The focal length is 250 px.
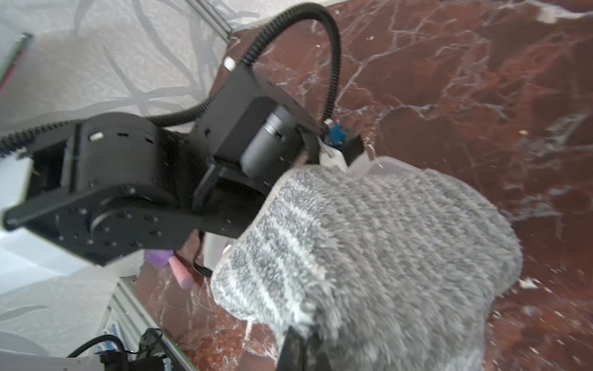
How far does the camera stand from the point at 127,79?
62.1cm

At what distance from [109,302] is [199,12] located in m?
0.787

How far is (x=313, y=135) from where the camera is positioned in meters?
0.177

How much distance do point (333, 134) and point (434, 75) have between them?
21.1 centimetres

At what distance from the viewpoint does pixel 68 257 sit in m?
0.142

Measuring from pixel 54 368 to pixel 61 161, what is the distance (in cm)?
32.1

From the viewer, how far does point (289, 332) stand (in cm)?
8.2

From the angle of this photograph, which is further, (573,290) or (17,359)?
(17,359)

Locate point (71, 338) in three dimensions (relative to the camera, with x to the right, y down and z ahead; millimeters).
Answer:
(-570, 362, 620)

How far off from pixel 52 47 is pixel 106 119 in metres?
0.558

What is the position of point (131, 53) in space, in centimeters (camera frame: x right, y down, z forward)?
(-40.2, -29.9, 61.9)

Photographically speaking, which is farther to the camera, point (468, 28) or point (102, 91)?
point (102, 91)

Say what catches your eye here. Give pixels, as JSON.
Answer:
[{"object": "grey striped cloth", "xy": [375, 258]}]

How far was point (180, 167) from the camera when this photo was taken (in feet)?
0.589

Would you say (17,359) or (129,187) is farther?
(17,359)

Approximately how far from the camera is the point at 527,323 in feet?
0.743

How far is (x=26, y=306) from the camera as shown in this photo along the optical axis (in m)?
0.548

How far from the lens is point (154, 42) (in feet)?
2.137
